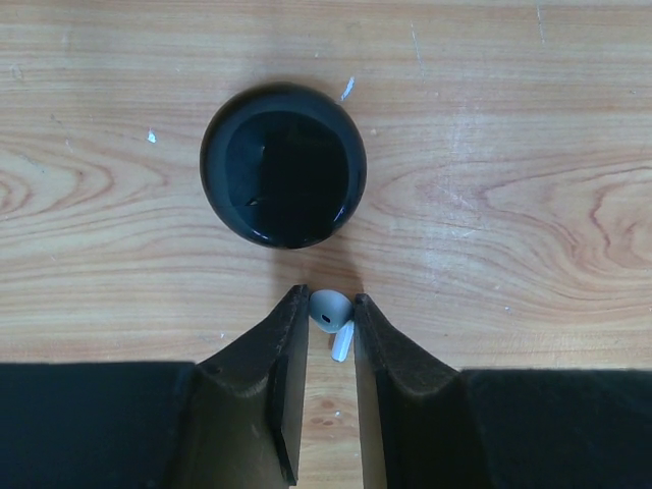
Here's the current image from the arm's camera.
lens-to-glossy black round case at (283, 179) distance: 11 cm
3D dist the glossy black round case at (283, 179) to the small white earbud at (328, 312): 6 cm
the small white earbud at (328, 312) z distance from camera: 15 cm
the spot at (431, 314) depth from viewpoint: 16 cm
